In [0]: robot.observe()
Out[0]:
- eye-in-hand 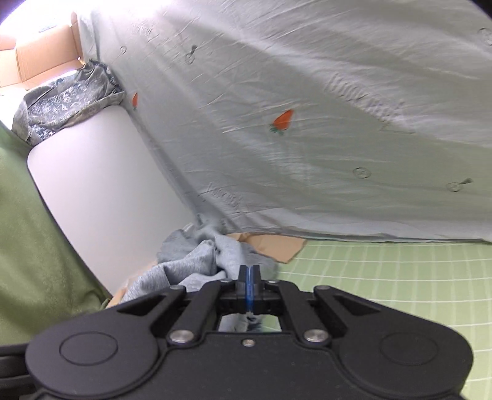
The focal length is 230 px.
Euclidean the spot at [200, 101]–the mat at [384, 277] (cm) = 53
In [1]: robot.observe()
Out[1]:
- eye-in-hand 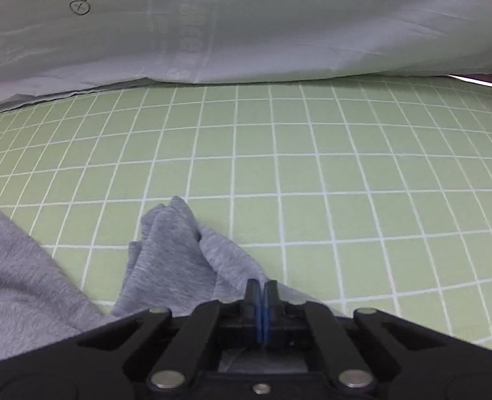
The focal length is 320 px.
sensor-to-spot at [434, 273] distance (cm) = 20
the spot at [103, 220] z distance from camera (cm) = 25
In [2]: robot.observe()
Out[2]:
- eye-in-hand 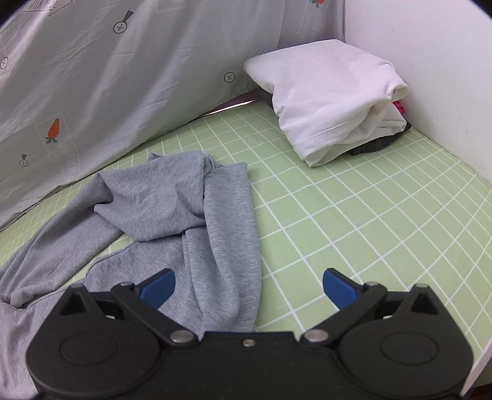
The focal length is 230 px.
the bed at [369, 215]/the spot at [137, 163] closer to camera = bed at [369, 215]
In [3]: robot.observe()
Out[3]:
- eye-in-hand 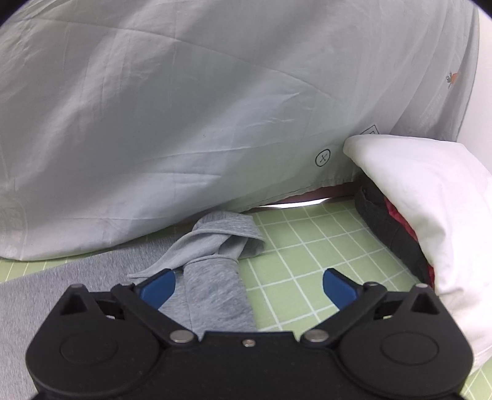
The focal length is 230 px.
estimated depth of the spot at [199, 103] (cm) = 17
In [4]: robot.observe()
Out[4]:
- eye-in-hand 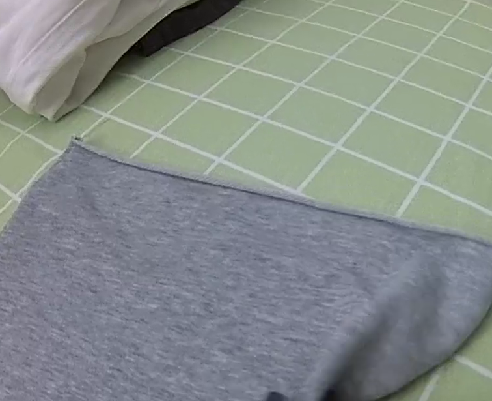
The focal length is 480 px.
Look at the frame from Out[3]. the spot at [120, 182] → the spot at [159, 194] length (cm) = 4
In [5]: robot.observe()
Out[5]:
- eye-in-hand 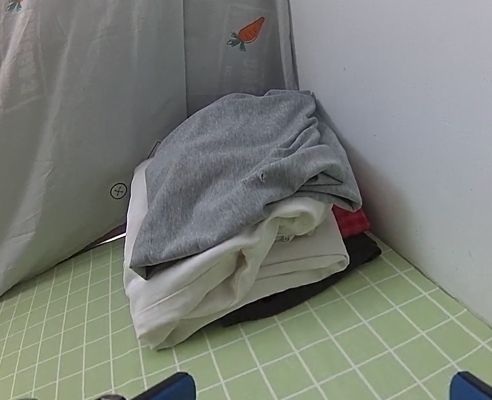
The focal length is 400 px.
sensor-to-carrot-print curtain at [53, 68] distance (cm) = 49
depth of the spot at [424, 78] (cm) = 31
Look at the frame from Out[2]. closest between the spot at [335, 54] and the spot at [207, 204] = spot at [207, 204]
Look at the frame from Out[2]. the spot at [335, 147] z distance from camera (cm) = 31
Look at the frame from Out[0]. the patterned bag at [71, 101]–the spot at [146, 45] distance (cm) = 33
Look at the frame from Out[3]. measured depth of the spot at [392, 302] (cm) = 7
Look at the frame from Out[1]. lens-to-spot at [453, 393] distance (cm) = 4
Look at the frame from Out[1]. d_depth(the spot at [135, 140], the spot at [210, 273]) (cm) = 12
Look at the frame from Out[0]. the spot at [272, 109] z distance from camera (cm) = 40
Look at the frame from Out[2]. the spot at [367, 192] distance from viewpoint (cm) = 28
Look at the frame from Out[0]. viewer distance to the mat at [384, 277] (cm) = 36
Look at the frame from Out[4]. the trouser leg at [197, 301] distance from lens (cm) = 19
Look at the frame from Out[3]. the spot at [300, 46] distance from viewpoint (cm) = 16
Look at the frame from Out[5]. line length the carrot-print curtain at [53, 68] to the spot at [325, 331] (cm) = 49
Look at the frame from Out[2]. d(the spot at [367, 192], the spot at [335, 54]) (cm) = 31
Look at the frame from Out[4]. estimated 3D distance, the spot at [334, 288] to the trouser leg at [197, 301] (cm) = 5
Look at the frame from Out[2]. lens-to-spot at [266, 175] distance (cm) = 33
